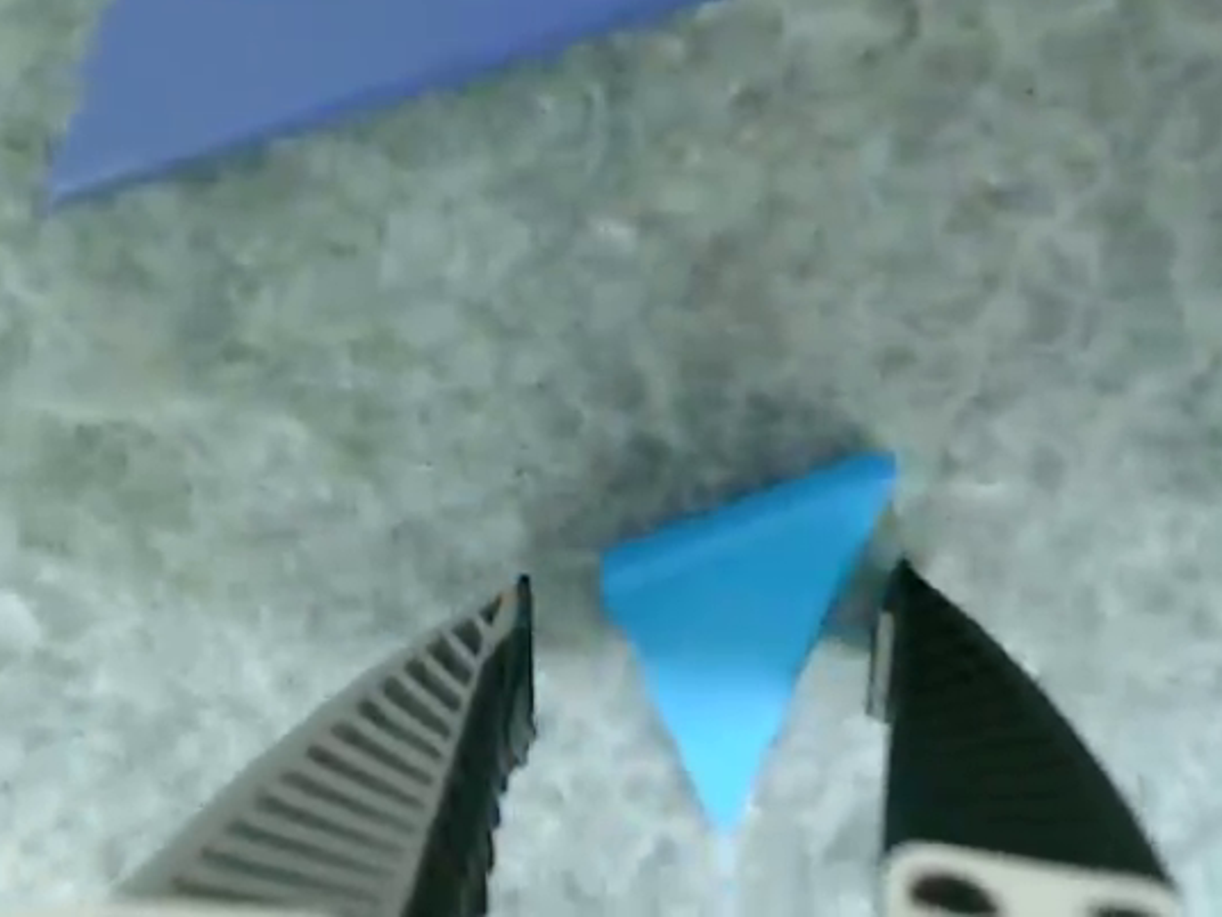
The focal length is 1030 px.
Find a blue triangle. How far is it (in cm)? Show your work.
Position in the image: (719, 598)
Edge pixels: (609, 552), (810, 645)
Size in pixels = √((810 - 609)² + (645 - 552)²) = 221 px
Physical size ≈ 2.6 cm
Depth = focal length × physical size / size in pixels = 1030 × 2.6 / 221 = 12.1 cm
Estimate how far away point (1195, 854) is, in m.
0.144
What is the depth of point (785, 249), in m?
0.107
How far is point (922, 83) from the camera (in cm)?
10.1
